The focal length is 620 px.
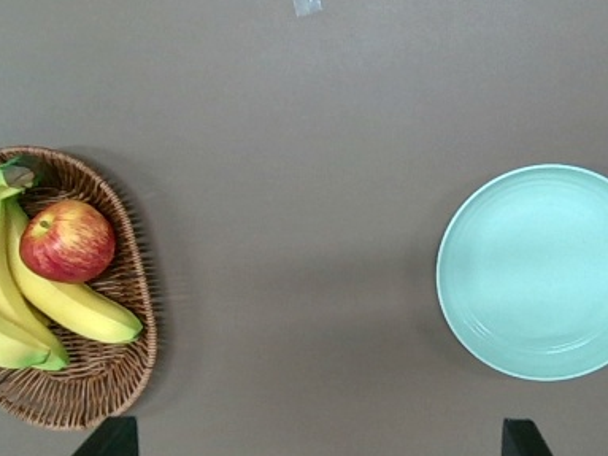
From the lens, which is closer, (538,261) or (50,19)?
(538,261)

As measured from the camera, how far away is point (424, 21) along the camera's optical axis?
530 mm

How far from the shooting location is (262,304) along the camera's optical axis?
60.7 centimetres

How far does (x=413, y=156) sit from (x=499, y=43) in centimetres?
12.5

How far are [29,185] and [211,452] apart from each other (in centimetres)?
31.6

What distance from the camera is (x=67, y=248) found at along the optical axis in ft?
1.80

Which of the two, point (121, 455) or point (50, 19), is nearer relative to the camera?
point (121, 455)

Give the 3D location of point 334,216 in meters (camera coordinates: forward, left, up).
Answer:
(0.578, -0.029, 0.011)

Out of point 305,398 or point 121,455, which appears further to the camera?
point 305,398

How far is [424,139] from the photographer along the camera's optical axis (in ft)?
1.80

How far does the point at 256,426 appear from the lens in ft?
2.07

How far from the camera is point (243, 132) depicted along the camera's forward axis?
57.8 cm

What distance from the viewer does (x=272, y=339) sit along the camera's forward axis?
2.007ft

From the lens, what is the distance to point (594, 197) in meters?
0.53

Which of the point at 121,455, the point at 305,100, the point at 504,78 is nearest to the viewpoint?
the point at 121,455

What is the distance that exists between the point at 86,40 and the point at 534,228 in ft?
1.48

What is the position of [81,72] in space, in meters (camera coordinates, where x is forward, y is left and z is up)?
(0.594, 0.209, 0.148)

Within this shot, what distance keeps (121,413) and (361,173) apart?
328mm

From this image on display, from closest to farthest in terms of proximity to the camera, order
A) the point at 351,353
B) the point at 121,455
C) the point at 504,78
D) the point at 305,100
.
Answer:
the point at 121,455 → the point at 504,78 → the point at 305,100 → the point at 351,353

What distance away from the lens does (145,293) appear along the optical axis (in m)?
0.59

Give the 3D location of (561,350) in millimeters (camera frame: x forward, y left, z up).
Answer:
(552, -237, -113)

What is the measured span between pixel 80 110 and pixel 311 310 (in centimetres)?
29.2
